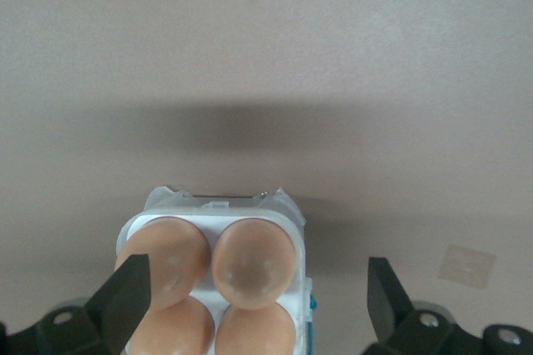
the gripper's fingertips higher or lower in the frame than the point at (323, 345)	higher
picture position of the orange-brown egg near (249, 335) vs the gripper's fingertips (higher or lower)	lower
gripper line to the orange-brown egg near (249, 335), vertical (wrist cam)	down by 1.7 inches
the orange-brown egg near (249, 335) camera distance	7.3 inches
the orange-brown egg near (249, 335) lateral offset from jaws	left by 0.3 inches
